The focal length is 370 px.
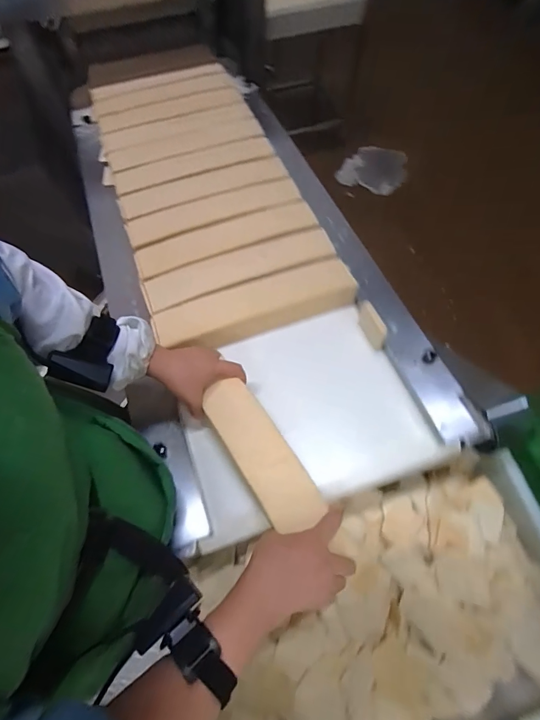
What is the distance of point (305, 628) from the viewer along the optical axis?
2.021 ft

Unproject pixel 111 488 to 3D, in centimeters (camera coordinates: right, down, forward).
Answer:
(-17.1, 13.9, 39.8)

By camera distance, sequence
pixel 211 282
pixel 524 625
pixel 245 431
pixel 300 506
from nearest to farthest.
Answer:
1. pixel 300 506
2. pixel 245 431
3. pixel 524 625
4. pixel 211 282

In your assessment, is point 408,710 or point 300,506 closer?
point 300,506

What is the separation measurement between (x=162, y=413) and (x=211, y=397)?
147 mm

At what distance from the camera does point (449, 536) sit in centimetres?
65.5

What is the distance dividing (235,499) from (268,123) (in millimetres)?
1076

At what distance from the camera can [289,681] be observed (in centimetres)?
59.2

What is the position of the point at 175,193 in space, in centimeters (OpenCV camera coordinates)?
(-22.0, -38.7, 85.8)

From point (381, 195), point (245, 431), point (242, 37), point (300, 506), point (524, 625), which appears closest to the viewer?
point (300, 506)

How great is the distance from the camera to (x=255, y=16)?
1114mm

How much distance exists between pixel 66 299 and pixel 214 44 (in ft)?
4.074

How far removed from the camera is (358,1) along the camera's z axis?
1690mm

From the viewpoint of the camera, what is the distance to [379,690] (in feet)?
1.993

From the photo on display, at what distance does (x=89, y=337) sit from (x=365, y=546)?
58.1 centimetres

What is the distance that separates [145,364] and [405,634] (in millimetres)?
623

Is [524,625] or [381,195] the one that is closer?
[524,625]

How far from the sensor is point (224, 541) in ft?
1.785

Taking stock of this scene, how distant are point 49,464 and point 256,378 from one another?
0.460m

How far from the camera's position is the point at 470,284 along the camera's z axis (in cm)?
224.5

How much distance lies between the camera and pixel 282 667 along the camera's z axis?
1.959 ft

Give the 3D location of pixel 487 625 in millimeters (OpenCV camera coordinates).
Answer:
(348, 426, 591)

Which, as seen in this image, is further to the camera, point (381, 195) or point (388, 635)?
point (381, 195)
